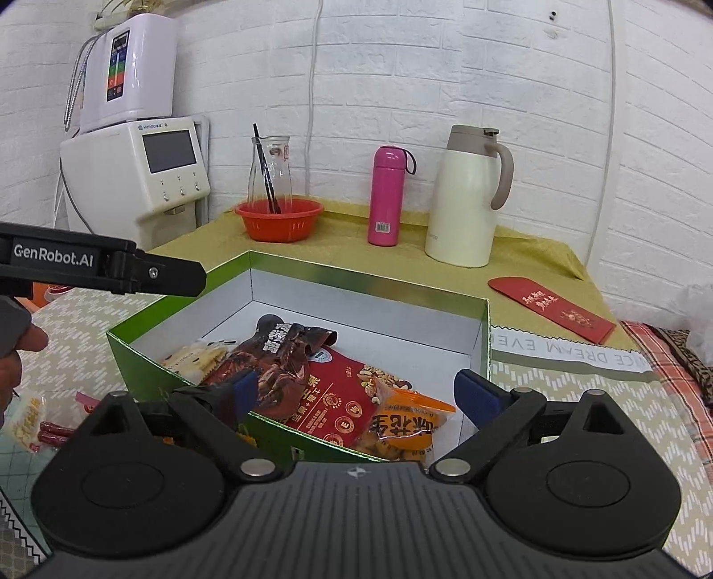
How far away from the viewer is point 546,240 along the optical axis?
0.632 meters

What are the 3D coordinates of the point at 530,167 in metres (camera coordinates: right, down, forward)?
(0.360, -0.257, 0.595)

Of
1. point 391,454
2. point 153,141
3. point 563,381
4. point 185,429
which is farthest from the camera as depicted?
point 153,141

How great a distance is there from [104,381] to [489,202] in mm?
619

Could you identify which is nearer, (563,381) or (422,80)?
(563,381)

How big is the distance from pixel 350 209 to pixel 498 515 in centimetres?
72.0

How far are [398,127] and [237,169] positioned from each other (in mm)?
416

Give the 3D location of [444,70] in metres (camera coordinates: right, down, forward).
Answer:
(0.177, -0.455, 0.562)

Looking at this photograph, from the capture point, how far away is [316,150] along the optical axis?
70.6cm

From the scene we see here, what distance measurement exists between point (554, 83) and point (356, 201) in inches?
20.67

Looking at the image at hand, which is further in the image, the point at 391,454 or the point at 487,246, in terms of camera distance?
the point at 487,246

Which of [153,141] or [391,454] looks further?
[153,141]

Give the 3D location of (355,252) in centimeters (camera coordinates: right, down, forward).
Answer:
(-0.4, -7.0, 61.8)

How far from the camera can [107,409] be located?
6.6 centimetres

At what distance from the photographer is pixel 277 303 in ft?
1.308

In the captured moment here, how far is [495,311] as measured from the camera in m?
0.444

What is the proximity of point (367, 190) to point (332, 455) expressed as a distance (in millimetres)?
640

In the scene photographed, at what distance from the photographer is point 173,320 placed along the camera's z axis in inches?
11.21

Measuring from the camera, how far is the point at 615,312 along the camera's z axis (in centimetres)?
64.7

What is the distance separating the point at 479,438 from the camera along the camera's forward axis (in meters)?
0.066

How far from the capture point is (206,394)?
94mm

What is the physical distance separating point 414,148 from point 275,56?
40.5 cm

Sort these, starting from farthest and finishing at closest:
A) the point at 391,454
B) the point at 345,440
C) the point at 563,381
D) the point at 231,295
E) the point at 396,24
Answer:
the point at 396,24
the point at 231,295
the point at 563,381
the point at 345,440
the point at 391,454
